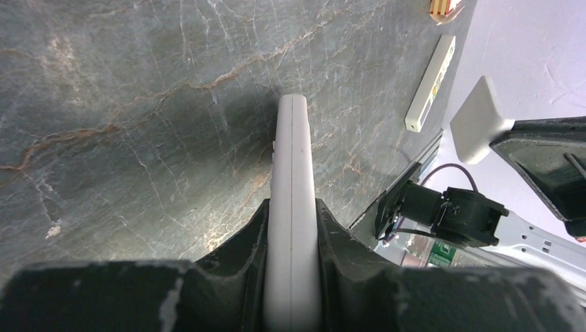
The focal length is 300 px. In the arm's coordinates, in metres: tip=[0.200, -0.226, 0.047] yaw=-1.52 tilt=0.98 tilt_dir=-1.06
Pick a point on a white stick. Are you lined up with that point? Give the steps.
White stick: pixel (430, 83)
Spot straight below the gripper: (235, 178)
Offset right in the image ≈ 0.355 m
Offset up in the image ≈ -0.012 m (as if seen from straight overhead; perspective puts the point's pixel above the landing spot)
Image right, in the arm's axes = (cos(yaw), sin(yaw)) = (cos(-1.52), sin(-1.52)) = (0.051, -0.999)
Image up, in the arm's axes = (-sin(yaw), cos(yaw)) = (0.999, 0.051)
Move = offset right × image right + offset up × image up = 0.355 × (0.051, -0.999) + (-0.012) × (0.999, 0.051) = (0.006, -0.355) m
Goal = tip + move = (0.200, -0.226) + (0.006, -0.355) = (0.206, -0.581) m
Distance to move = √(0.006² + (-0.355)²) = 0.355 m
Lined up (within 0.02 m)? 0.355 ≥ 0.02, so no
